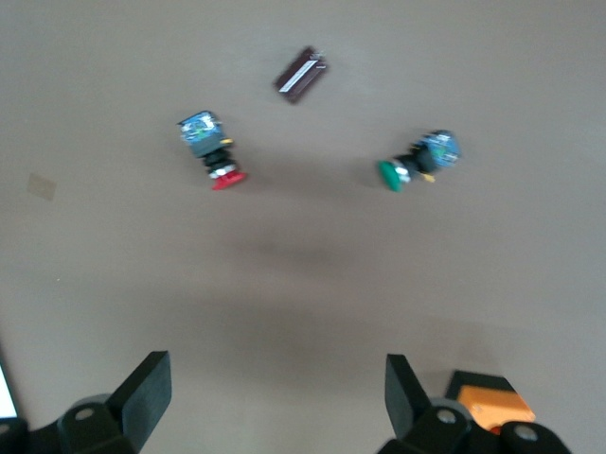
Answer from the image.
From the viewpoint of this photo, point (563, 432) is 0.53 m away.
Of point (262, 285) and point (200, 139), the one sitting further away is point (262, 285).
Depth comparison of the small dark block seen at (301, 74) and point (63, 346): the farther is point (63, 346).
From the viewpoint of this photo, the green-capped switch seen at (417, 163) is 0.39 m away.
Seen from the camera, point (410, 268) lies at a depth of 0.45 m.
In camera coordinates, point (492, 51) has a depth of 0.37 m.
